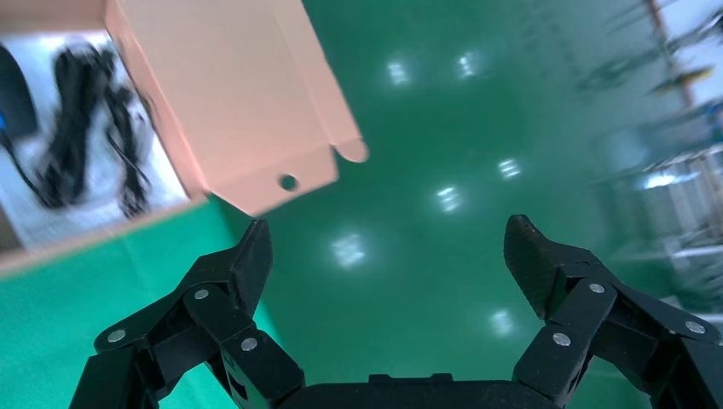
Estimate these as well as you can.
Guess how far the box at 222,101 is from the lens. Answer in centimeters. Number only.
40.3
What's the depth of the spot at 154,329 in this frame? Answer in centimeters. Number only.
9.1
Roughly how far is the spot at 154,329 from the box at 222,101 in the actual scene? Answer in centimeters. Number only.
36.0
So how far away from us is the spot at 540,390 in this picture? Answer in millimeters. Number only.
68
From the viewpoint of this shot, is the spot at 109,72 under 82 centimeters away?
yes
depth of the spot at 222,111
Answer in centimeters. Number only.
40.2
